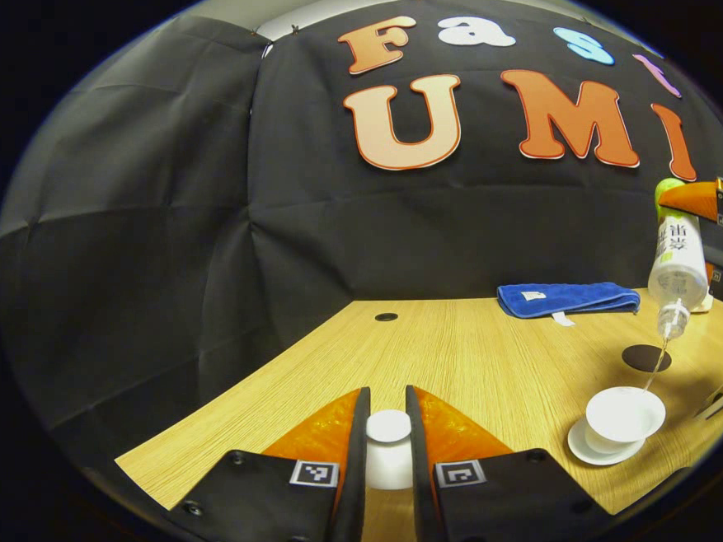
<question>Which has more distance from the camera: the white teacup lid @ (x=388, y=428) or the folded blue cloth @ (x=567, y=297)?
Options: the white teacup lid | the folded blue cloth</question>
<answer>the folded blue cloth</answer>
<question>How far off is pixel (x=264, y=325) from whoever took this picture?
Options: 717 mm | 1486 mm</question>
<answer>717 mm</answer>
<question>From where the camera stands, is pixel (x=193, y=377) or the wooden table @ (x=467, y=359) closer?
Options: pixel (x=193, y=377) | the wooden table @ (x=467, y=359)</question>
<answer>the wooden table @ (x=467, y=359)</answer>
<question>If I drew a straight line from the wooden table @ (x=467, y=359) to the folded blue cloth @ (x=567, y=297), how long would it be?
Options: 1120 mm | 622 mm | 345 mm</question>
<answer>345 mm</answer>
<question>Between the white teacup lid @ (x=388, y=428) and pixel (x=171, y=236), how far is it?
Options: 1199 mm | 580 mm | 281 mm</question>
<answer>580 mm</answer>
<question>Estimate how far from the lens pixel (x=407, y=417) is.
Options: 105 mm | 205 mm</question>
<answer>105 mm</answer>
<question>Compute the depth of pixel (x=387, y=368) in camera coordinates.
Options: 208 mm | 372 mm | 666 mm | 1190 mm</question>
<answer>372 mm</answer>
